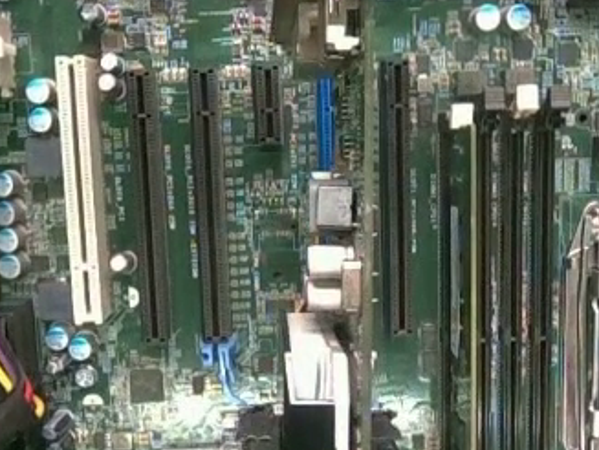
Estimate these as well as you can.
[request] Give me the depth of pixel (54, 152). (Unit: m)
[reply] approx. 0.232 m
[request] Checking: how far is pixel (217, 368) from my camera right now in m?
[reply] approx. 0.247 m
[request] What's the 3D distance pixel (54, 152) to pixel (217, 368) in m?
[reply] approx. 0.091 m
[request] What's the depth to pixel (171, 108) in m?
[reply] approx. 0.236 m
[request] Give me the direct distance from pixel (171, 108) to pixel (281, 147). (Unit: m)
[reply] approx. 0.038 m
[request] Straight-line distance, pixel (304, 99) to pixel (90, 169) in m?
[reply] approx. 0.072 m
[request] Could you estimate how far pixel (304, 99) is from the camera in m?
[reply] approx. 0.237 m
